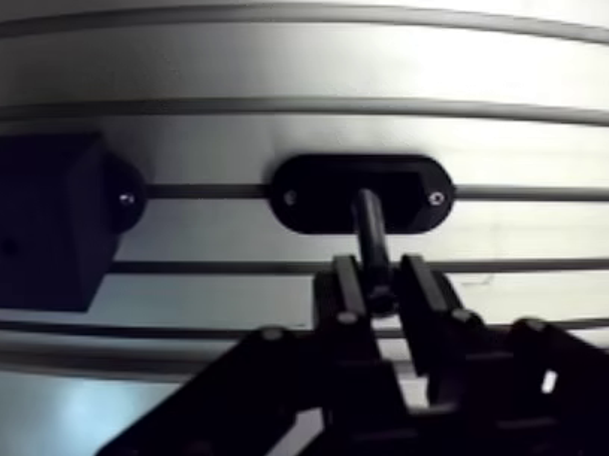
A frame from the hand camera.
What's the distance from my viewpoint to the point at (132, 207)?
~31.4 cm
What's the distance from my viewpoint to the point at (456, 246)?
~34.4 cm
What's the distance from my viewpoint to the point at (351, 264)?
~17.1 cm
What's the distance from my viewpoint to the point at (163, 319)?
~36.0 cm
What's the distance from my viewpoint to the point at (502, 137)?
~31.4 cm
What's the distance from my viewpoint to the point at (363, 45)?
~28.9 cm
